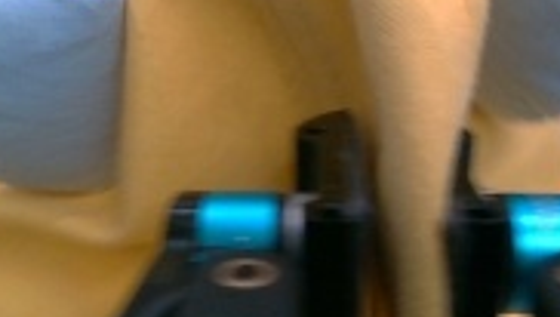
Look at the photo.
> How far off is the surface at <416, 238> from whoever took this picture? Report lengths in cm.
8.6 cm
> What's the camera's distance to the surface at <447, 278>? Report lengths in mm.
85 mm
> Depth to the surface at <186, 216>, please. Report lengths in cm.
8.7 cm
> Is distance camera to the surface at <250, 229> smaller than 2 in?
no
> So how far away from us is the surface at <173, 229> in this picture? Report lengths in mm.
86 mm
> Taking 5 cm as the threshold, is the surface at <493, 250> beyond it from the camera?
yes
